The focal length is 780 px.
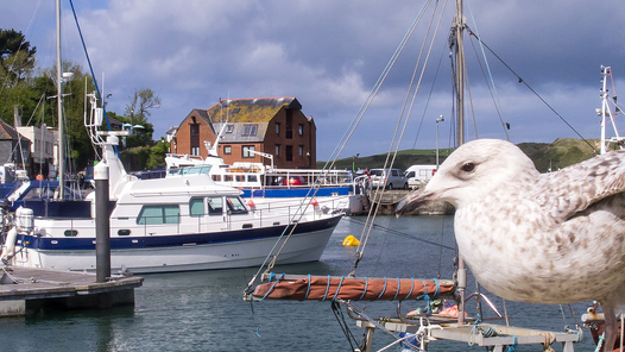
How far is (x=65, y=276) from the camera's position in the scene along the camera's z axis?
2369 cm

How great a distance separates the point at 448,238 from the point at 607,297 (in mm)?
44203

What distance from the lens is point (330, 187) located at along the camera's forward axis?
46.1 metres

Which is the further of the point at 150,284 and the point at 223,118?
the point at 223,118

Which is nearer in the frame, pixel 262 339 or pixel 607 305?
pixel 607 305

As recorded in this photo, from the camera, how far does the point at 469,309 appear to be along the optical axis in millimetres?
16778

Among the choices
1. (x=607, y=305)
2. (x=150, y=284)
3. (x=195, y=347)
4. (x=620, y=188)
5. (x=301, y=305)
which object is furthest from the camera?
(x=150, y=284)

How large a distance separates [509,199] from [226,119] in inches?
2920

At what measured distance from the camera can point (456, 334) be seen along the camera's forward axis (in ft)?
19.5

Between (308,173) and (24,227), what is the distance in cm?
2978

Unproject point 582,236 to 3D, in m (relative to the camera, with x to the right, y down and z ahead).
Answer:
(1.18, 0.26, 3.38)

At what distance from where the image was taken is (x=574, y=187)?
11.1 feet

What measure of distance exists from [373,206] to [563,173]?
6.66 meters

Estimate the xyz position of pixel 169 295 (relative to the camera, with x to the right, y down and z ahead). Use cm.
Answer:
(-464, 387, 2528)

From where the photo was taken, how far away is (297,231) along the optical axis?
32.3 metres

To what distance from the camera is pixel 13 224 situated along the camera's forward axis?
1132 inches

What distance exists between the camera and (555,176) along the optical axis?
11.4 ft

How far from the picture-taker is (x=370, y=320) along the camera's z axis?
7.17m

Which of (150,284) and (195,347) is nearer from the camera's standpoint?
(195,347)

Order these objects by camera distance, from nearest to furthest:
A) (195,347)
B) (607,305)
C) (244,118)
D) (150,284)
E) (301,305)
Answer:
(607,305)
(195,347)
(301,305)
(150,284)
(244,118)

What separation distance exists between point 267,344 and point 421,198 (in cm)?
1455

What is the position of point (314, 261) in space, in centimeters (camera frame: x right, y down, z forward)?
(8, 377, 3457)

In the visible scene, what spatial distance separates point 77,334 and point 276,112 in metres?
57.1
